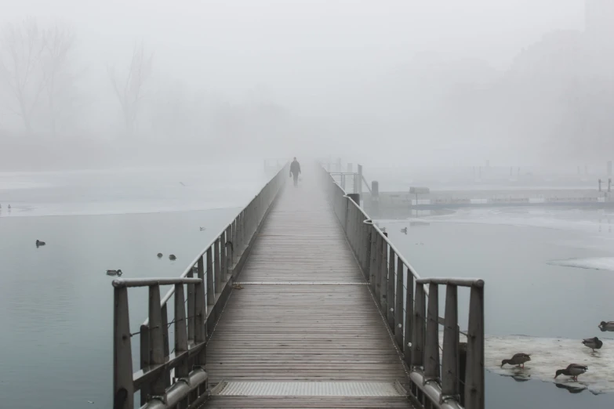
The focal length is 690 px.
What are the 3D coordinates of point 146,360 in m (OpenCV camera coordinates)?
(-1.18, 1.14, 5.08)

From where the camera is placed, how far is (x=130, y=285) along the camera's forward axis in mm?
4406

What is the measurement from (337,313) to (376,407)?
3.67 m

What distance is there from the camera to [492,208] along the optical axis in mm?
67188

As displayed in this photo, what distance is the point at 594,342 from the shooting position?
19250mm

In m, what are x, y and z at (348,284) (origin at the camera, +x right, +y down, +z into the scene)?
(0.68, 1.31, 11.31)

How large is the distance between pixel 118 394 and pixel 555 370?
15.3m

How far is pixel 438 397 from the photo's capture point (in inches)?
202

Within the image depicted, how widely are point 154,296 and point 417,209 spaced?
210 ft

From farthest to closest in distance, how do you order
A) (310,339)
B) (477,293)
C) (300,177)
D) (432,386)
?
(300,177), (310,339), (432,386), (477,293)

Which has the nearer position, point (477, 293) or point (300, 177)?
point (477, 293)

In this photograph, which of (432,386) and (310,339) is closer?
(432,386)

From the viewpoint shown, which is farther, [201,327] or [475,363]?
[201,327]

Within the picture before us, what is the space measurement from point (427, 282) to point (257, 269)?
6.84m

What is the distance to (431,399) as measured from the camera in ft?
17.4

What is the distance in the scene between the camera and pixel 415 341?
6516mm

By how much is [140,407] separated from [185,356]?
3.32 feet

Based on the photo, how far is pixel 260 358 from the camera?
7.54 metres

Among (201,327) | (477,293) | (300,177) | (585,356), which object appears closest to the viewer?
(477,293)

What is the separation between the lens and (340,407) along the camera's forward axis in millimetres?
5746

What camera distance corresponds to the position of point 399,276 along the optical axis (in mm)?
8047

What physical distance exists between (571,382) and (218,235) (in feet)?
34.6

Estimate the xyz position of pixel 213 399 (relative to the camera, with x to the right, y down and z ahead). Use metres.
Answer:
(-0.81, 1.69, 6.00)
